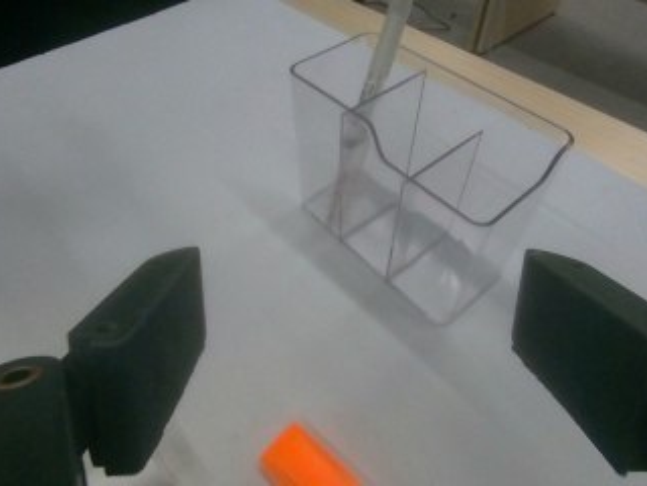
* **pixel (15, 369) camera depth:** 6.1 centimeters
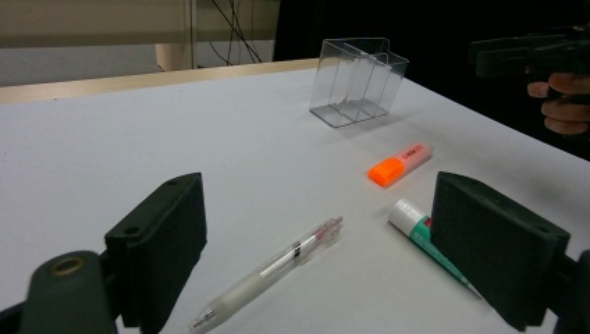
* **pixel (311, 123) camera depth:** 42.4 centimeters
